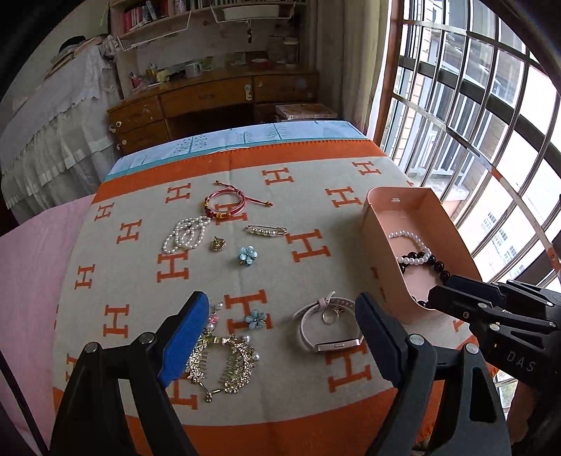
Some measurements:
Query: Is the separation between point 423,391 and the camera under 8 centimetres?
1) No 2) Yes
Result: 2) Yes
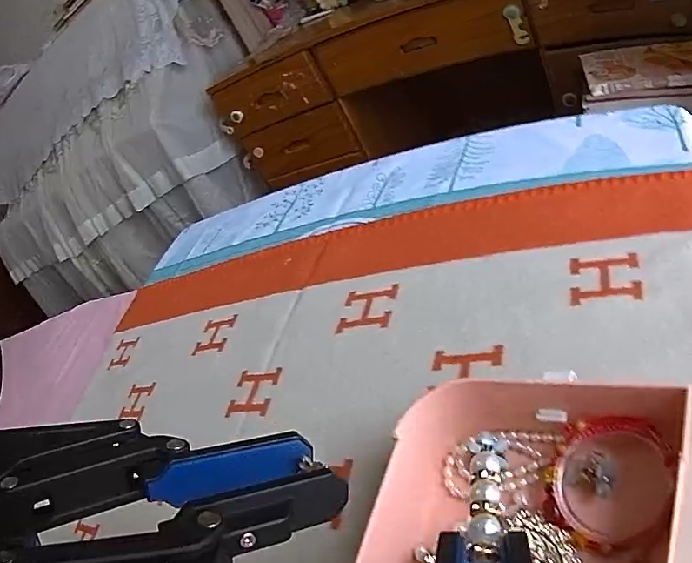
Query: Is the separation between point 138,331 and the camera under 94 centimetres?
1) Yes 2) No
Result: 1) Yes
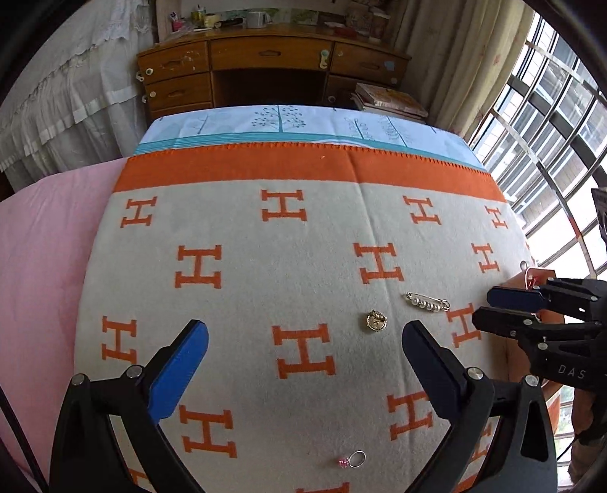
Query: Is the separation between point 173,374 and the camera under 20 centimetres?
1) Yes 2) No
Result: 1) Yes
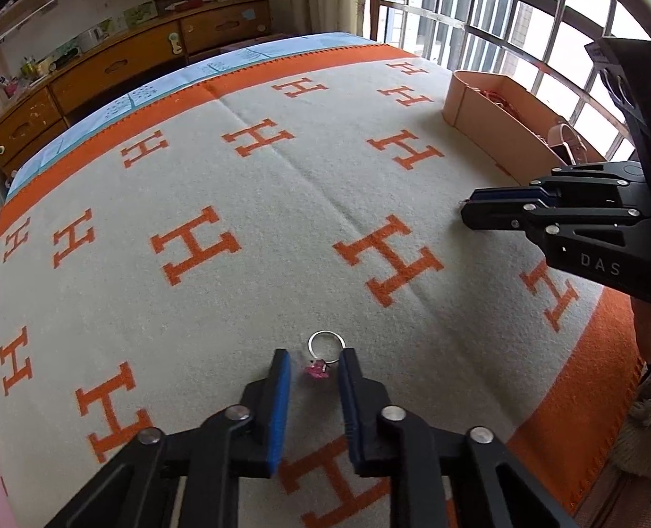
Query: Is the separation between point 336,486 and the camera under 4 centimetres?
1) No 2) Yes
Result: 1) No
